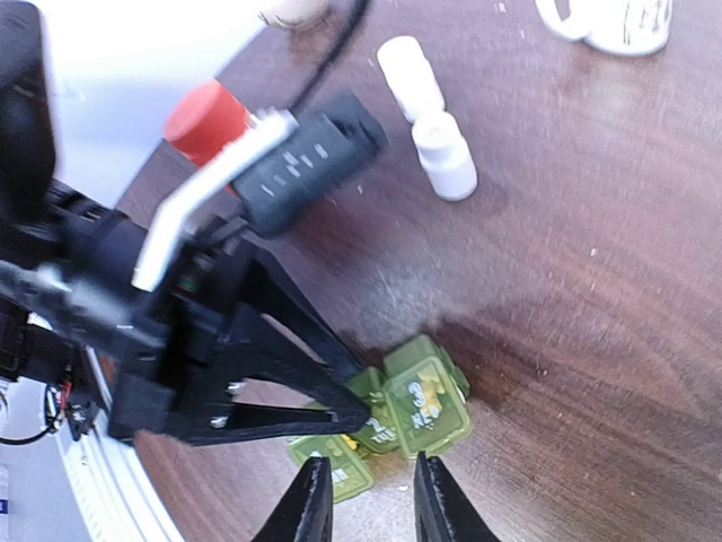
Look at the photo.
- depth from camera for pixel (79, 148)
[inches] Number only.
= 17.0
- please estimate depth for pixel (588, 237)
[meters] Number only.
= 0.189
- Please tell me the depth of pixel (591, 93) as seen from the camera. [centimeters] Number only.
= 22.2
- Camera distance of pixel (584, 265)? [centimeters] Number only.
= 18.4
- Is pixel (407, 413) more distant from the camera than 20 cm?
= No
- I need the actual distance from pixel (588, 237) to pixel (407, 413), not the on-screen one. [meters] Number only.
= 0.136
